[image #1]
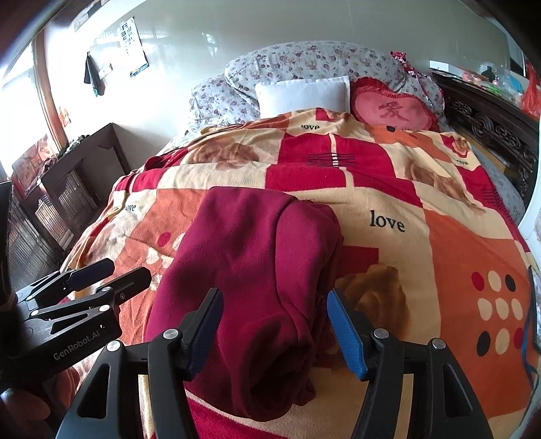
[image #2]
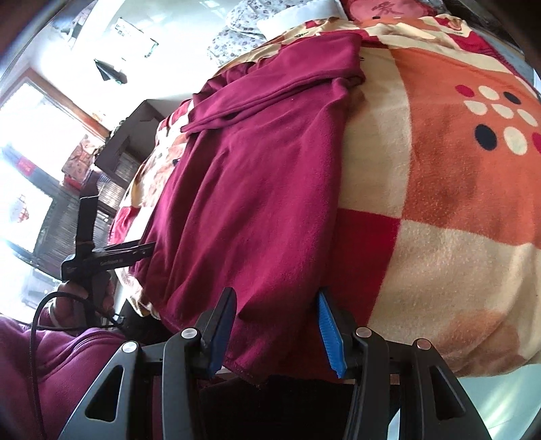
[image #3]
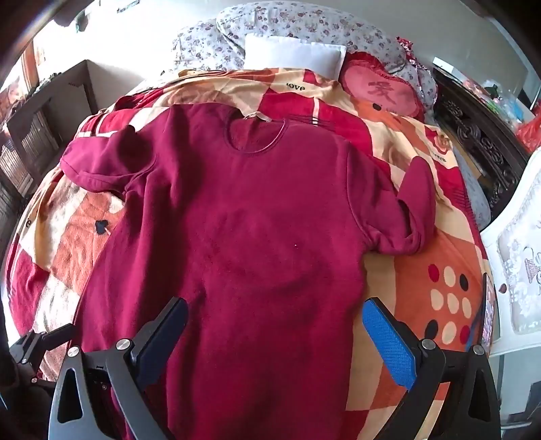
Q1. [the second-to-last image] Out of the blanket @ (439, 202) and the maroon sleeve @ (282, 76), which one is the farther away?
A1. the maroon sleeve

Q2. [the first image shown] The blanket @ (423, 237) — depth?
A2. 24.7cm

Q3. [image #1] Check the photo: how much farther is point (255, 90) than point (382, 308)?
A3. 58.5cm

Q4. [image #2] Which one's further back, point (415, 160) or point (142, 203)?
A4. point (142, 203)

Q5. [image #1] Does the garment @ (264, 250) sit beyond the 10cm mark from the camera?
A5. yes

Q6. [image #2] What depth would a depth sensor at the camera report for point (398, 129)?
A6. 14.9cm

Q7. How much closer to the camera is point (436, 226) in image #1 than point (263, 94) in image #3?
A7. 16.5cm

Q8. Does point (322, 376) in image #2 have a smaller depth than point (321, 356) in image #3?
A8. yes

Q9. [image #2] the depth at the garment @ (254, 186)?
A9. 20.0cm

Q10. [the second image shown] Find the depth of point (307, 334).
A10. 12.0cm

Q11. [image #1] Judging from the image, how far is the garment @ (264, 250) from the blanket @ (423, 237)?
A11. 23.3cm

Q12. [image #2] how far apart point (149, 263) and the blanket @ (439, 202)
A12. 32.4cm

